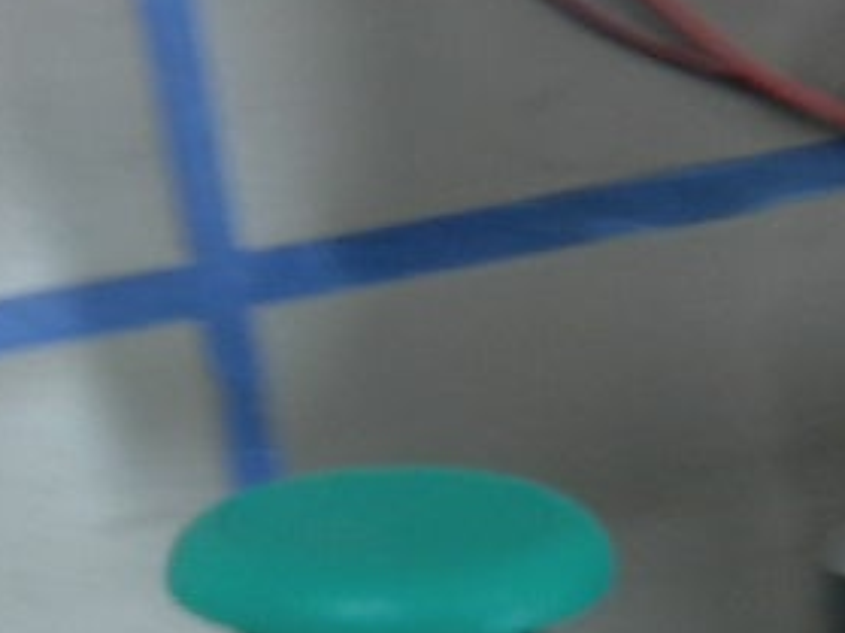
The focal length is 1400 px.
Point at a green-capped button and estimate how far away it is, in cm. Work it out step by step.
Position in the image: (367, 576)
Edges: (177, 595), (609, 559)
Size in the image = sqrt((609 - 177)**2 + (595 - 559)**2) = 433 px
True size ~ 4.2 cm
Distance from the camera = focal length * true size / size in the image = 1400 * 4.2 / 433 = 13.6 cm
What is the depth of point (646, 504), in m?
0.261
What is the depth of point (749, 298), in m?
0.252
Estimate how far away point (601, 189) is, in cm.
24.8
